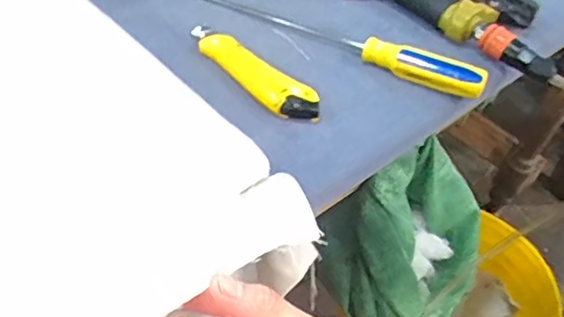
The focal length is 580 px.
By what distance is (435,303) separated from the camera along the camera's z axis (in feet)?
2.704

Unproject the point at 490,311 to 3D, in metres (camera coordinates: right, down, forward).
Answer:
(0.377, 0.277, 1.037)

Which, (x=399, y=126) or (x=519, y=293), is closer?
(x=399, y=126)

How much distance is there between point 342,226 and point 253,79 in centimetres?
23.5

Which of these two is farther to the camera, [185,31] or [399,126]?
[185,31]

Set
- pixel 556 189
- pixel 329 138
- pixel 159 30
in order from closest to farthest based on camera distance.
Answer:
pixel 329 138
pixel 159 30
pixel 556 189

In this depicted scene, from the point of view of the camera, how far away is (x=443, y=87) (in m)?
0.523

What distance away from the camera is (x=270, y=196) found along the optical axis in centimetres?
40.9

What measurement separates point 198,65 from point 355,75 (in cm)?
14.6

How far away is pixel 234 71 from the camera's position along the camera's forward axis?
527 mm

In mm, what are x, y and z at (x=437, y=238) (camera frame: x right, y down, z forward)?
(197, 101, 726)

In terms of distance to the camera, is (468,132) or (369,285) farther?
(468,132)

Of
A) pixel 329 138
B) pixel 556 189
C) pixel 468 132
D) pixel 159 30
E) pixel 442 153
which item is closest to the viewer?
pixel 329 138

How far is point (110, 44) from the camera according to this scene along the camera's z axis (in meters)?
0.479

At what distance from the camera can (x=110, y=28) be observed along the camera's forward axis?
0.484 metres

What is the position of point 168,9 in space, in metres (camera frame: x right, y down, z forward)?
(-0.114, -0.149, 0.591)

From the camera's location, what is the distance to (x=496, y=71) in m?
0.584

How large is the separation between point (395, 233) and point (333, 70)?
0.668 feet

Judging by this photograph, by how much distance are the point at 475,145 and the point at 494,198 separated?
14.9 centimetres

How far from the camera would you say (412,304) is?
27.73 inches

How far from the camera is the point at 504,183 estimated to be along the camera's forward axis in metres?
1.469

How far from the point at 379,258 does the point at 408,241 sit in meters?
0.038

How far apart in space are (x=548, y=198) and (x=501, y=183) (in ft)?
0.467
